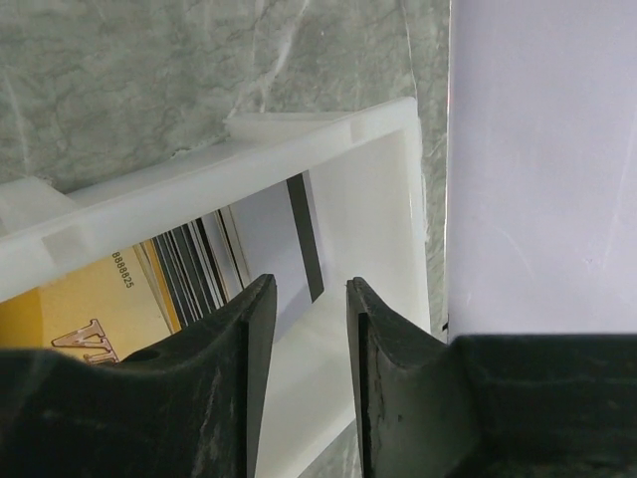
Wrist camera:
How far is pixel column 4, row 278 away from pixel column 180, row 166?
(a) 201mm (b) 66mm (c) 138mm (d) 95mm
(d)
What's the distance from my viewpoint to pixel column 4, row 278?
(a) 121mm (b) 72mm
(b)
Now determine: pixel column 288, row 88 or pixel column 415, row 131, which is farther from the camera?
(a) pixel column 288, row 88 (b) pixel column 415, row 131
(a)
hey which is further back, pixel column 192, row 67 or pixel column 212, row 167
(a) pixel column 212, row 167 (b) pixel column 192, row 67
(b)
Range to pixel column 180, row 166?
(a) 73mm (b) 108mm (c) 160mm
(c)
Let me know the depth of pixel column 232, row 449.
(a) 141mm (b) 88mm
(b)
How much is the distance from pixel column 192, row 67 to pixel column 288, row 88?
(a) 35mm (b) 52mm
(b)
